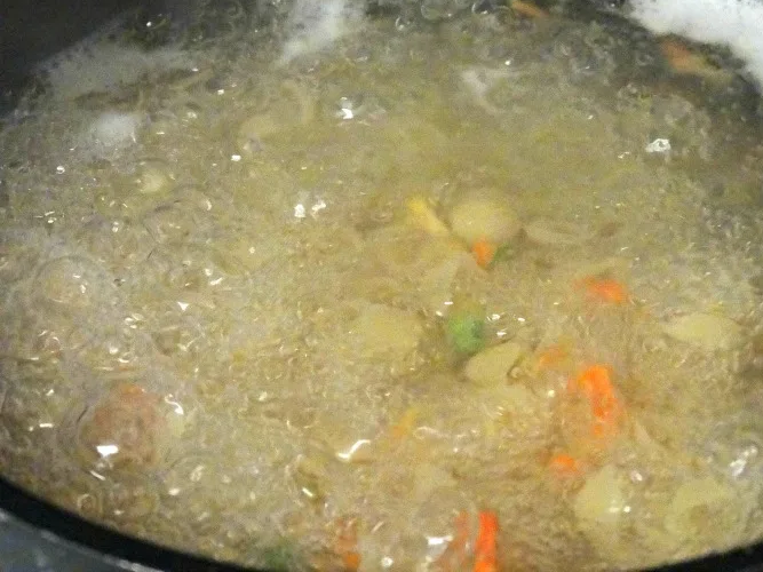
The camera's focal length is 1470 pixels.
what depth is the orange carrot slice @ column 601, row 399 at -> 31.0 cm
